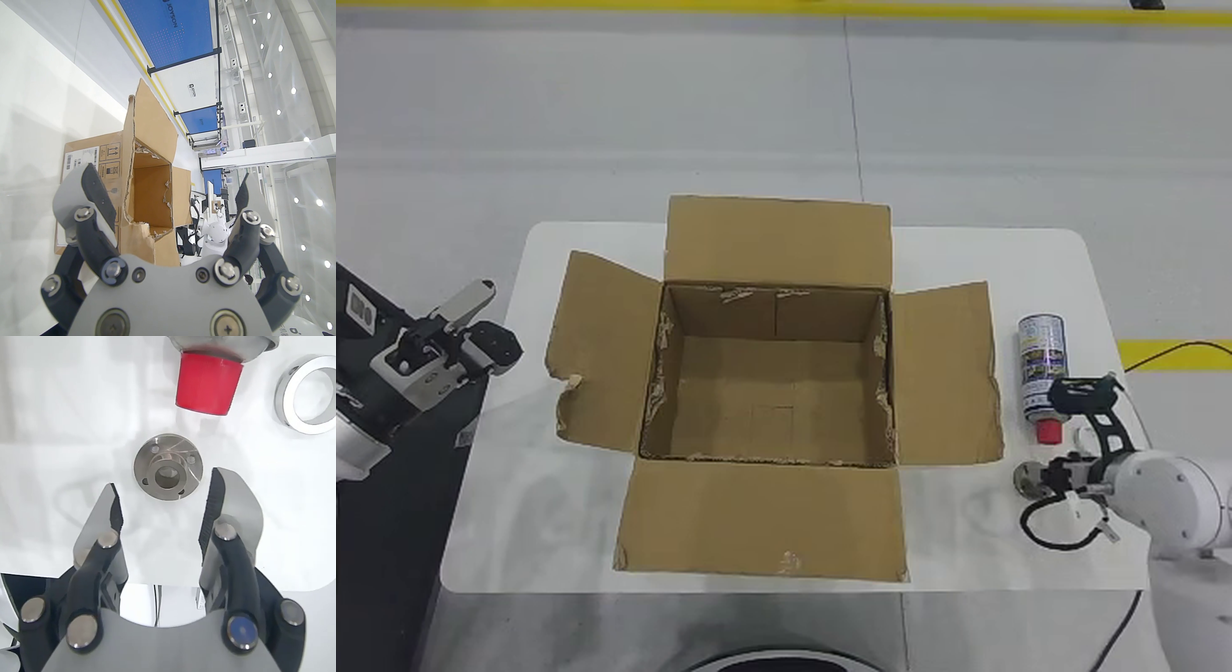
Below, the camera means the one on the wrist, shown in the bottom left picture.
[request] will need to grip the red cap located at (208, 381), how wide is it
Report lengths in mm. A rough figure will do.
[reply] 32mm
